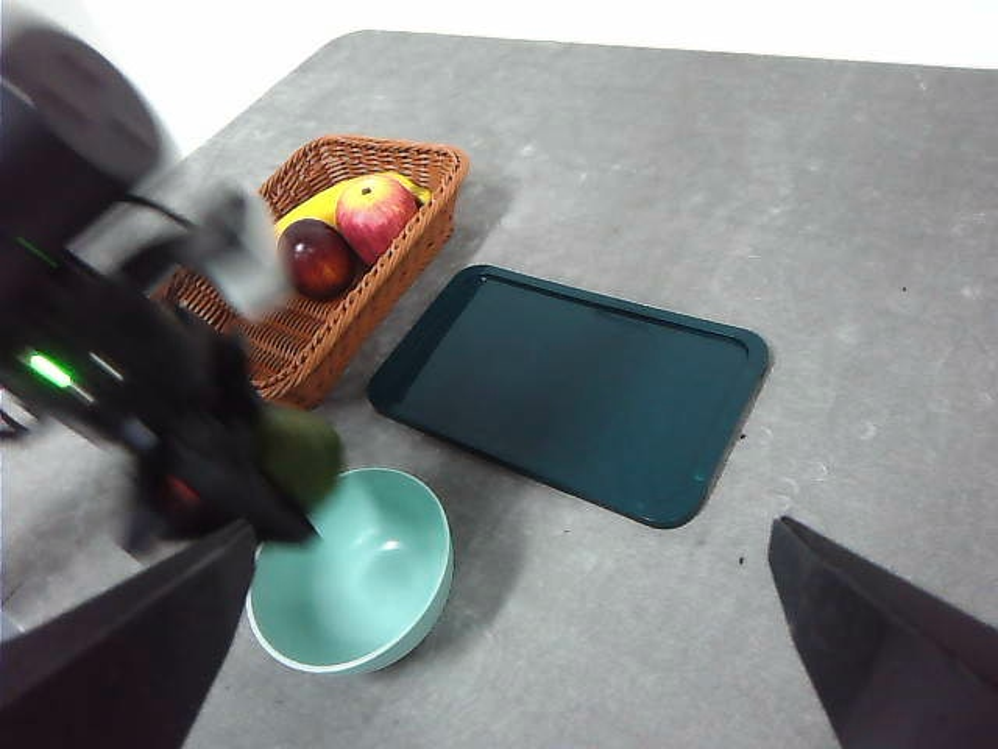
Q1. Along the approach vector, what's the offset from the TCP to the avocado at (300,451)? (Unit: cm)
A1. 20.3 cm or so.

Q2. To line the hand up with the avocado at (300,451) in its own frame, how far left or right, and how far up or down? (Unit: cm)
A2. It's 10.4 cm to the left and 8.9 cm down.

